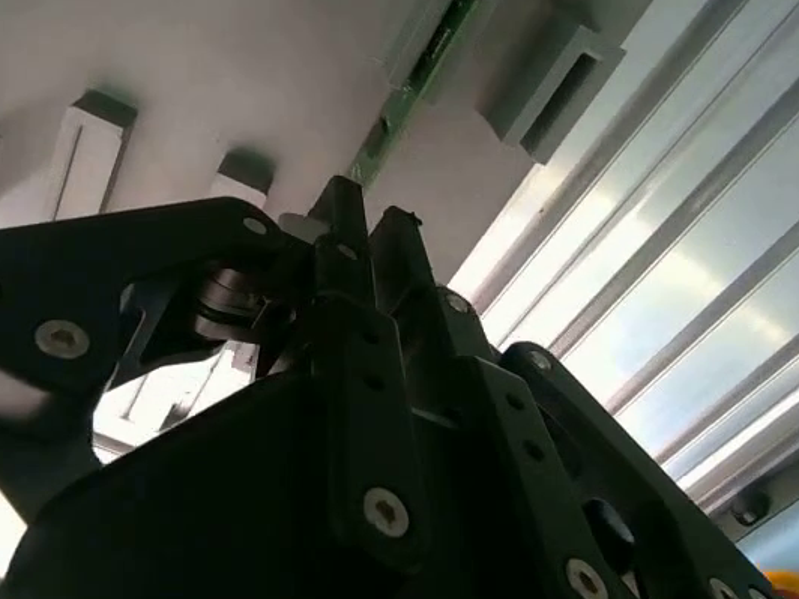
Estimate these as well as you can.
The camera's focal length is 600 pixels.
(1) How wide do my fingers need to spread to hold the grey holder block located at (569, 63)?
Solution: Something like 0.9 in.
